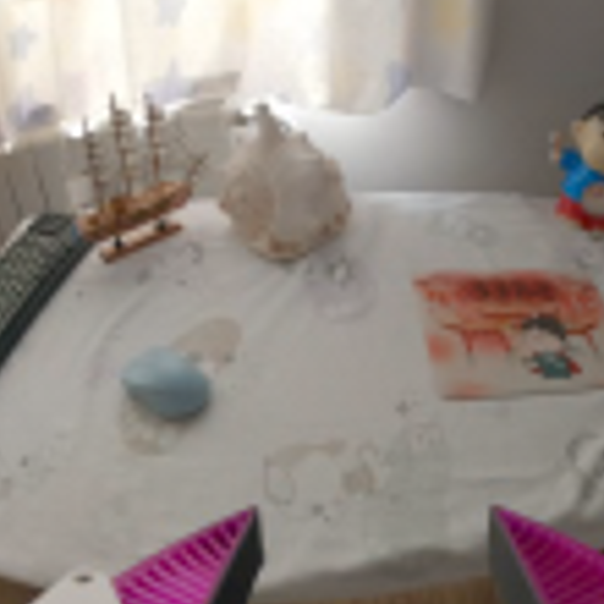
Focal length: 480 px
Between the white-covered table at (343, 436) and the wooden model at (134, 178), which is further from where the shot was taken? The wooden model
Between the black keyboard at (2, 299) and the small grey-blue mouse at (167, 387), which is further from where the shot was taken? The black keyboard
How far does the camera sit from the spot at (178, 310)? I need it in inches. Around 22.5 in
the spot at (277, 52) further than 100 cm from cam No
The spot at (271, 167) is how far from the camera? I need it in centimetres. Around 60.7 cm
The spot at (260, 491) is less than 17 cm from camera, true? No
